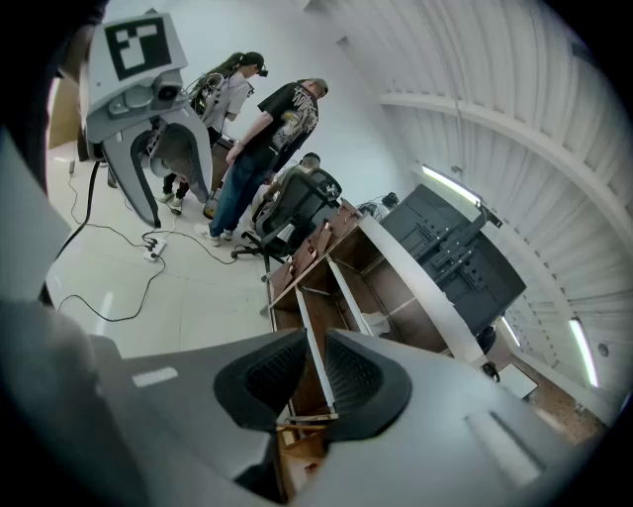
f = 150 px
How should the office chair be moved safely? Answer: Wait until nobody is sitting in it, then roll it slowly, clear of the cables.
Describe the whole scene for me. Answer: A wide fisheye view shows a white room with a ribbed ceiling, lights and a pale shiny floor with cables on it. A few people are gathered near a black office chair, beside a wooden unit with open compartments and a large dark screen seen from behind. Gripper jaws with dark pads are in the foreground, and another gripper with a black and white marker is at the upper left.
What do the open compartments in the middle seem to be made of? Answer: Wood, or wood-look board.
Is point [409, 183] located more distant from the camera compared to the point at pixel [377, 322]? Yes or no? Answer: yes
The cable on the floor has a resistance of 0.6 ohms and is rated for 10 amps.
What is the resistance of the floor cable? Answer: 0.6 ohms
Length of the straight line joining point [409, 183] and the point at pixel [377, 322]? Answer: approximately 3.64m
